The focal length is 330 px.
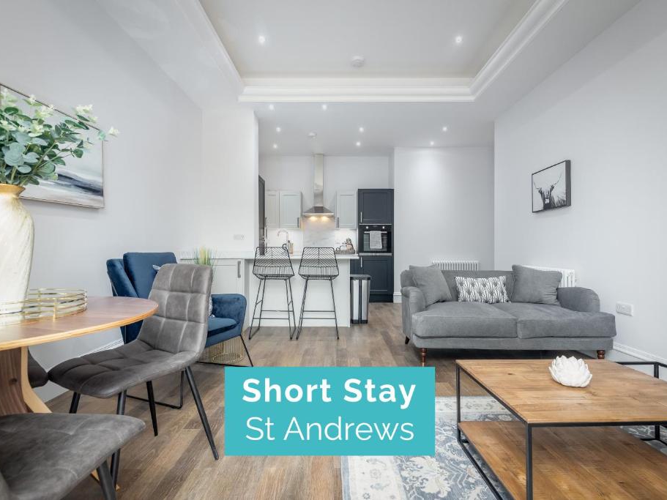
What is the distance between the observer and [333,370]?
7.08 ft

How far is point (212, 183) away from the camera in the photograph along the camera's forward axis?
4.77 meters

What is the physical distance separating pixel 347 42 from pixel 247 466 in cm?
402

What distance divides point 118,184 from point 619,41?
4704 mm

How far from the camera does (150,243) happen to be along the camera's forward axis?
3.56 meters

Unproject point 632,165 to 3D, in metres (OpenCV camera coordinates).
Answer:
(2.58, -0.73, 2.86)

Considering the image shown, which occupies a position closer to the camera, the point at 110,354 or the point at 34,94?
the point at 110,354

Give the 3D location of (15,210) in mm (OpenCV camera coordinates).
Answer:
(-1112, -138, 1167)

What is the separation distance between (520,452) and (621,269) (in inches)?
92.4

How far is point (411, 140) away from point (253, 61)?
328cm

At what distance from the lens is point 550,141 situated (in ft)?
12.8

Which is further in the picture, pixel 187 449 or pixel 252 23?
pixel 252 23

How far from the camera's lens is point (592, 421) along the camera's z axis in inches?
47.9

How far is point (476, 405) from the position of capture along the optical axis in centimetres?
223

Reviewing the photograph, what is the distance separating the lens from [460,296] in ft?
11.9

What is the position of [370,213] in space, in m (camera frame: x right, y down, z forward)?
(0.75, -0.75, 6.78)

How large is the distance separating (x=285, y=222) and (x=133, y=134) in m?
4.03

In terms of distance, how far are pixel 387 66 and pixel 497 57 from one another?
4.13ft

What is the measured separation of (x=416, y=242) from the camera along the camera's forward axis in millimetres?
6752

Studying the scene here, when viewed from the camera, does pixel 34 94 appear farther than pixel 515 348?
No

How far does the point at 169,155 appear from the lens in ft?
12.9

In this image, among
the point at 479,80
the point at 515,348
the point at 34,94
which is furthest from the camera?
the point at 479,80

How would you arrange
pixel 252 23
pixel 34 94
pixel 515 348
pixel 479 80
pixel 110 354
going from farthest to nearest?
pixel 479 80 → pixel 252 23 → pixel 515 348 → pixel 34 94 → pixel 110 354
